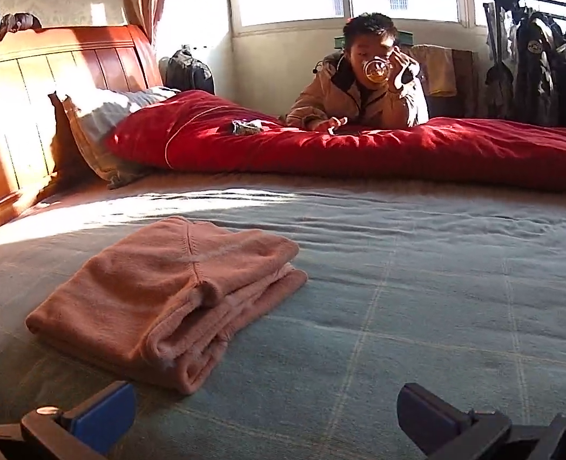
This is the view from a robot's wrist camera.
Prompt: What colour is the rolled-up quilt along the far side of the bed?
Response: Red

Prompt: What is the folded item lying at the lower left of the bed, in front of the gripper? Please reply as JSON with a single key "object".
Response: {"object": "folded piece of clothing or cloth"}

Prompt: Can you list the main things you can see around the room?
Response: Bed, wooden headboard, pillow, quilt, folded cloth, person with a clear cup, backpack, hanging clothes, windows, curtain

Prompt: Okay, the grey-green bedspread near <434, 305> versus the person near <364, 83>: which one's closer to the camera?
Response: The grey-green bedspread.

